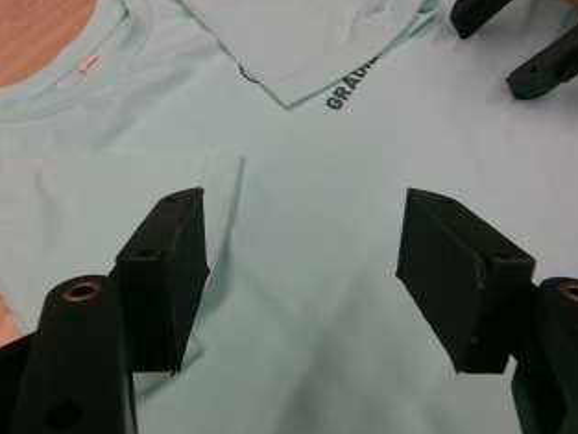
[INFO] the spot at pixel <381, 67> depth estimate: 230 mm.
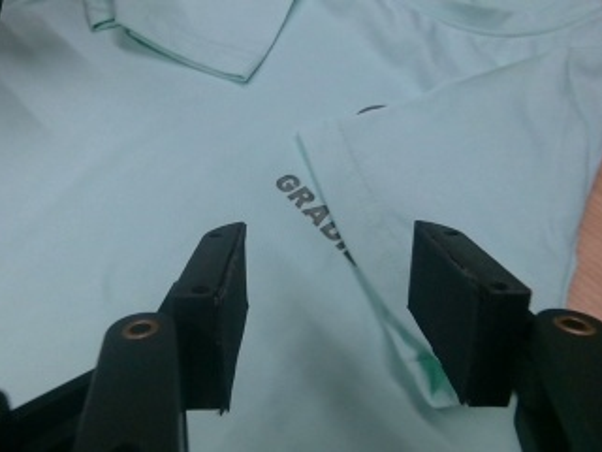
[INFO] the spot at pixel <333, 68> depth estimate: 199 mm.
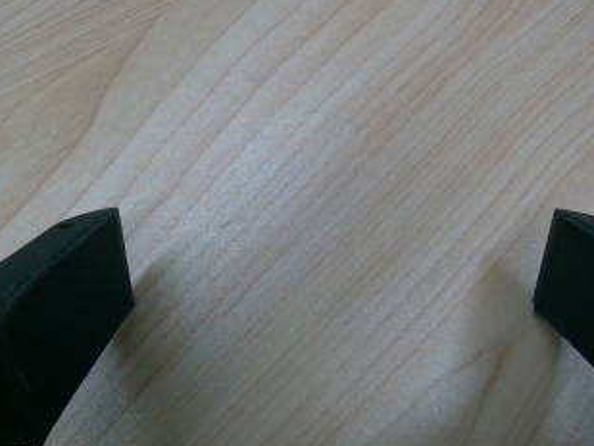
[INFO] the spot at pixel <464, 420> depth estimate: 85 mm.
